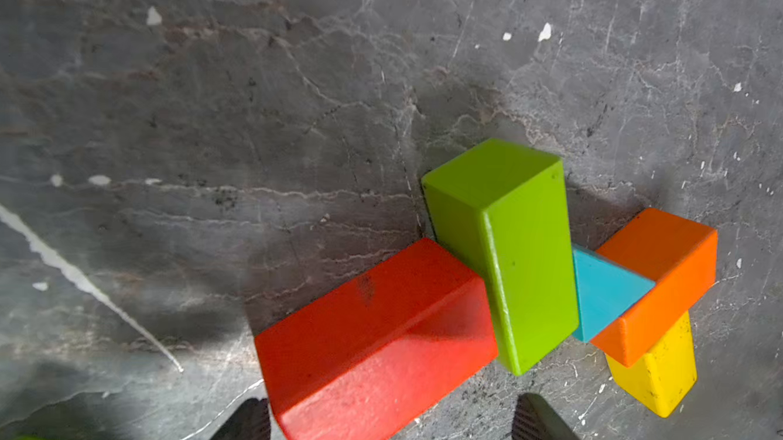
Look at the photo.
- Which one are the fingertips closer to: the orange bar at (664,247) or the green bar at (492,193)?
- The green bar
- How far are you from the teal triangle? Measure from the fingertips.
- About 8.6 centimeters
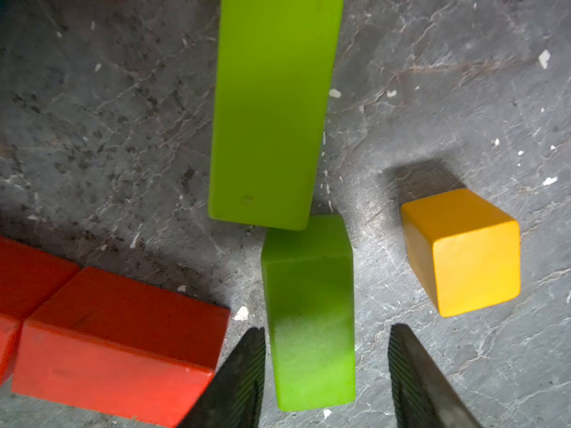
- How far are you from the green block at (280,19)? Measure from the fingertips.
- About 9.1 centimeters
